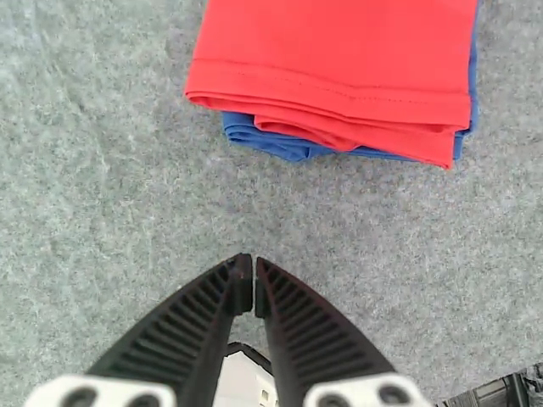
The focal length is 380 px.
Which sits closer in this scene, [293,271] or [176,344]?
[176,344]

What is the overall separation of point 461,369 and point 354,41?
0.222 metres

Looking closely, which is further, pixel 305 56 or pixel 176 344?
pixel 305 56

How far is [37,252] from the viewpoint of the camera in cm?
23.8

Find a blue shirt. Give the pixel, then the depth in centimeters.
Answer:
(280,147), 23.0 centimeters

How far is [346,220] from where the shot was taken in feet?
0.811

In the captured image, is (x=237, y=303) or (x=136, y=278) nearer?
(x=237, y=303)

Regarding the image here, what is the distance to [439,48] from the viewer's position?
0.181 meters

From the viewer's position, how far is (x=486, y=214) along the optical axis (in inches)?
9.93

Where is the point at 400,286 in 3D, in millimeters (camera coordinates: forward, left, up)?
(253, -86, -56)

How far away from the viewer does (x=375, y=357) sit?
86 millimetres

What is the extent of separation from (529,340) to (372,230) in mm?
134

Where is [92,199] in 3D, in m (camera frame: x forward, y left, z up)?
(0.237, 0.108, 0.001)

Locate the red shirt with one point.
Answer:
[339,51]

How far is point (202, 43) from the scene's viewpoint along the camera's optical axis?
7.70 inches

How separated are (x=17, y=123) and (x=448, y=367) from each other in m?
0.315

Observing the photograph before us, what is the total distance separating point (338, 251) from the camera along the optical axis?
0.248 m

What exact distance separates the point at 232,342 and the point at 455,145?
7.05 inches

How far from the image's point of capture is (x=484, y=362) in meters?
0.260
